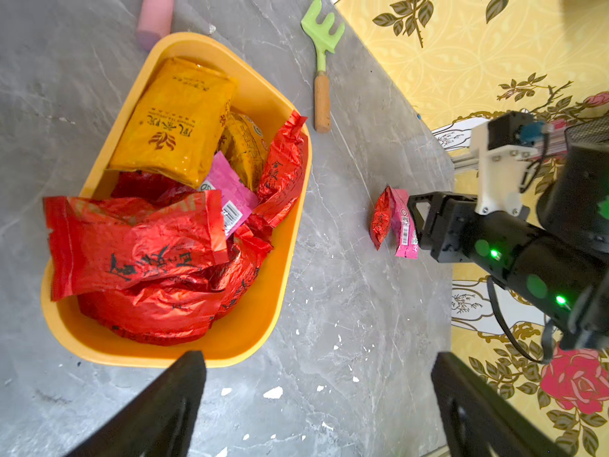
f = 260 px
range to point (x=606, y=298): 16.8 cm
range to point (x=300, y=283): 34.8 cm
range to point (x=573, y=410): 52.4 cm
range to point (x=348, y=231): 42.1 cm
